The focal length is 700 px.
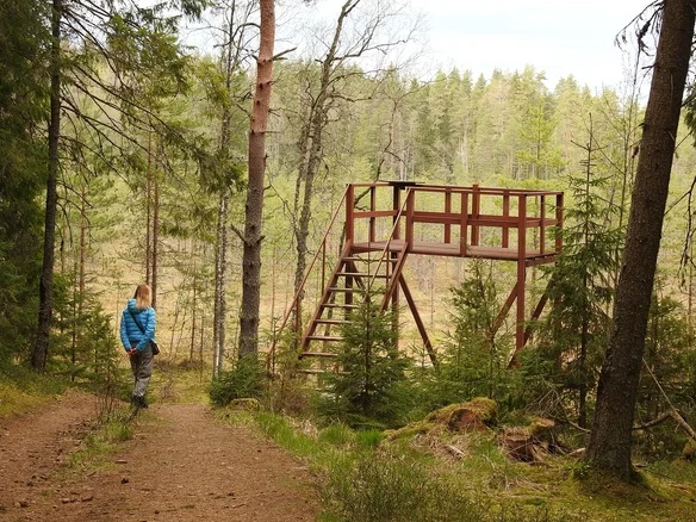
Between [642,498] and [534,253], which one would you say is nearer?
[642,498]

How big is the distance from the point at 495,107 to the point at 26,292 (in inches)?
2596

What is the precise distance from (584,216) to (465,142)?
63.9 meters

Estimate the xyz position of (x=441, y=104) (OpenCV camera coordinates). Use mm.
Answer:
(9345, -15695, 70443)

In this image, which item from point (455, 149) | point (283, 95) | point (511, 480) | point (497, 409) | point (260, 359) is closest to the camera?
point (511, 480)

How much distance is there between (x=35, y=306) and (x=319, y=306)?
276 inches

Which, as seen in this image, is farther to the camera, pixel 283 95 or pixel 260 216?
pixel 283 95

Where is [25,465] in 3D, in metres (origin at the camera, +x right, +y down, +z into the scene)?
(-3.09, 1.96, 6.58)

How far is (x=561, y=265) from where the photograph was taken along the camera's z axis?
968 centimetres

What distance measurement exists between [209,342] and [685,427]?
3795 cm

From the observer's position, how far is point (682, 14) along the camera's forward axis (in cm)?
573

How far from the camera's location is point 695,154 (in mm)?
62908

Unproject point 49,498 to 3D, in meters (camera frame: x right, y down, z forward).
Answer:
(-2.33, 1.85, 5.35)

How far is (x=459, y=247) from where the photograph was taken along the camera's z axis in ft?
47.2

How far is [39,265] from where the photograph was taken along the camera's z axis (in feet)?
52.4

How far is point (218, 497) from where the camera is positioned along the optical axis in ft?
17.5

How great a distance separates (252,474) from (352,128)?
4561 centimetres

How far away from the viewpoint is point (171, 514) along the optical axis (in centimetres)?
482

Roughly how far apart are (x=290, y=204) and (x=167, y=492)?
4430 centimetres

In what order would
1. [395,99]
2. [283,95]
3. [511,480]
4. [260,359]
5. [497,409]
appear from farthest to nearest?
[283,95]
[395,99]
[260,359]
[497,409]
[511,480]

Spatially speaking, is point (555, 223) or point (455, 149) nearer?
point (555, 223)

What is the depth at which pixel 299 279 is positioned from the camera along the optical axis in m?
23.1

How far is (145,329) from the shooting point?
9.14 meters
